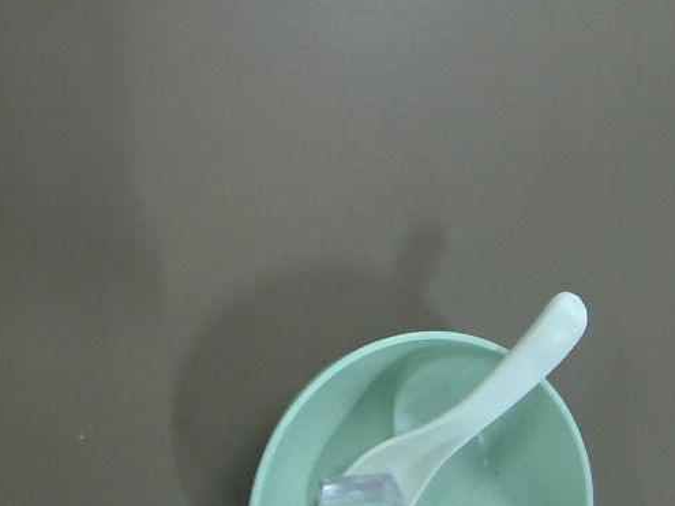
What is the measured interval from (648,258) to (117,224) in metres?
0.27

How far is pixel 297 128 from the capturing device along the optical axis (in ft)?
0.96

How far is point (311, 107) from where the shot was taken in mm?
296

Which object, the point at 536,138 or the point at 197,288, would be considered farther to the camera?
the point at 536,138

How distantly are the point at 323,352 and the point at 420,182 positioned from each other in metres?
0.09

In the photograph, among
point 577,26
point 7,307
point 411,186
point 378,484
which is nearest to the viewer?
point 378,484

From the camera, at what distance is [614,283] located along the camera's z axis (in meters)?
0.33

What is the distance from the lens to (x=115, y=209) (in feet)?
0.90

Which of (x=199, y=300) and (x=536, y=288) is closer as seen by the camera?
(x=199, y=300)

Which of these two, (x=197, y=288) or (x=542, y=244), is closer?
(x=197, y=288)

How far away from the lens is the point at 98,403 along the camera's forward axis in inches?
10.60

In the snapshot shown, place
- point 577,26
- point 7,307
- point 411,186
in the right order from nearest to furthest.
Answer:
point 7,307 < point 411,186 < point 577,26

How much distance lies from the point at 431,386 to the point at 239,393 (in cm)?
8.6

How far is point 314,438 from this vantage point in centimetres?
27.1

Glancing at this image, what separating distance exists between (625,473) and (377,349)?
175mm

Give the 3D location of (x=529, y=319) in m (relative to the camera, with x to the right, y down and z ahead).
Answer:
(0.096, 0.033, 0.320)

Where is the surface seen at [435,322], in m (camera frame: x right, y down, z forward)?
(0.047, 0.033, 0.307)

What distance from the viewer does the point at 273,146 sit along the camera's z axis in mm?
291

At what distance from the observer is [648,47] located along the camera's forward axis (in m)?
0.34

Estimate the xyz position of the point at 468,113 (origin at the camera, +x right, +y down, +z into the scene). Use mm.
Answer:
(65, -69, 316)

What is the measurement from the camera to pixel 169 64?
280 mm

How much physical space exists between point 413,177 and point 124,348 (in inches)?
6.06

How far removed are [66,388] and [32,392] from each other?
13 mm
